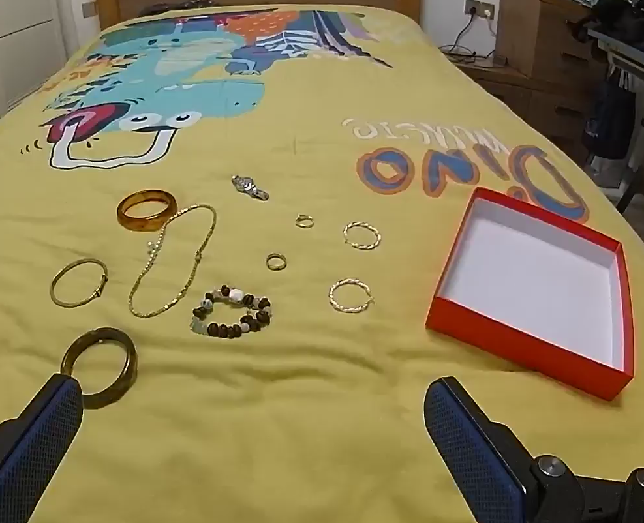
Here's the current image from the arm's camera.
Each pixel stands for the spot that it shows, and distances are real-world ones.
As the crow flies, point (125,321) to point (124,125) is 482 mm.
The distance separating point (217,331) and point (419,57) is roughly 1190 mm.
The camera sees point (297,332) at a depth of 331 mm.
